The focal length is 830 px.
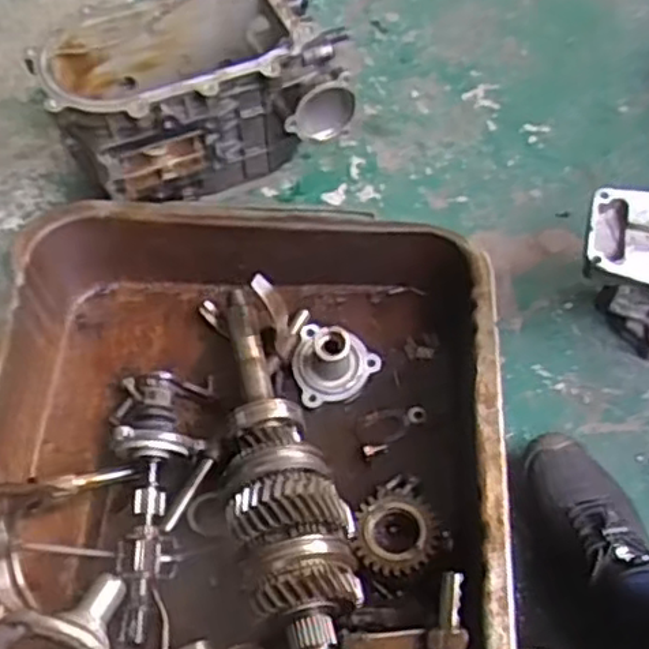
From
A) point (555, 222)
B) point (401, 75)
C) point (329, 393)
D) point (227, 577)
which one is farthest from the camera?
point (401, 75)

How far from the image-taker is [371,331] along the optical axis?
2.735 ft

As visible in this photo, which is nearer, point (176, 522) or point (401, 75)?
point (176, 522)

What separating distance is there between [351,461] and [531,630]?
0.23 metres

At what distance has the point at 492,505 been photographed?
63.0 centimetres

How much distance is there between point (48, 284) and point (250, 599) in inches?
13.64

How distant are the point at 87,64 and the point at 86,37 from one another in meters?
0.03

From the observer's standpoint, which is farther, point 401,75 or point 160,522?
point 401,75

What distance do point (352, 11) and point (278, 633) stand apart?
78.8cm

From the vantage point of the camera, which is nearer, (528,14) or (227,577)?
(227,577)

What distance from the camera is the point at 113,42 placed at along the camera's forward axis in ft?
2.90

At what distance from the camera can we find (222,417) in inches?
28.94

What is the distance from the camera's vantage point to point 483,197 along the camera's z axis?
3.084 feet

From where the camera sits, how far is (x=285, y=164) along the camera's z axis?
963 mm

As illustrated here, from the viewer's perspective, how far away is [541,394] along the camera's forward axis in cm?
79.0

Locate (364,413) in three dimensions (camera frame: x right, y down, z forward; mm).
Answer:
(40, 88, 805)

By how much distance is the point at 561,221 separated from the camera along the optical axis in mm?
898

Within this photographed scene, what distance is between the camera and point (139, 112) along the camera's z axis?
0.79 meters

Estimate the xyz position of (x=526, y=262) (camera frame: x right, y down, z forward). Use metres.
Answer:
(0.218, -0.066, 0.888)

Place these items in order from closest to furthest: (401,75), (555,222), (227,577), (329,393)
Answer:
(227,577), (329,393), (555,222), (401,75)

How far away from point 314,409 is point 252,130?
0.31 meters

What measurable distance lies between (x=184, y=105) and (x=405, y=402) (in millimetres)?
344

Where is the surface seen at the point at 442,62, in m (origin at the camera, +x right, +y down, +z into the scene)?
(0.146, -0.319, 1.042)
